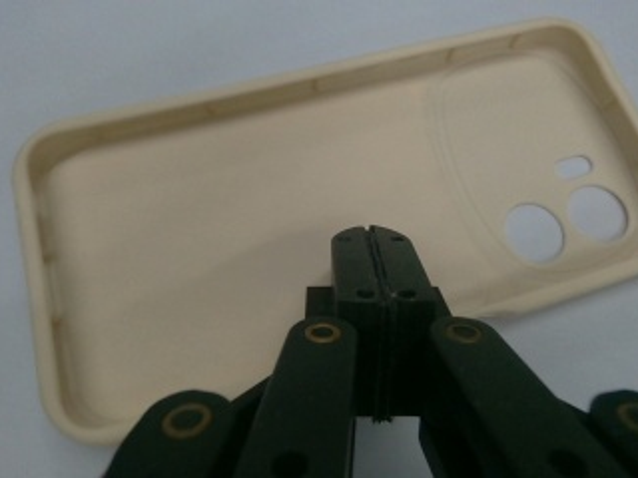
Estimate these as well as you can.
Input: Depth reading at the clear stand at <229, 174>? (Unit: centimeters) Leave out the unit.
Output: Not visible.
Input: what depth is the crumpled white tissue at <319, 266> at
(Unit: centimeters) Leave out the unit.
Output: No crumpled white tissue in view.
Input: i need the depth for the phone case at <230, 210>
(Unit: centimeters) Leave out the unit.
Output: 12.1
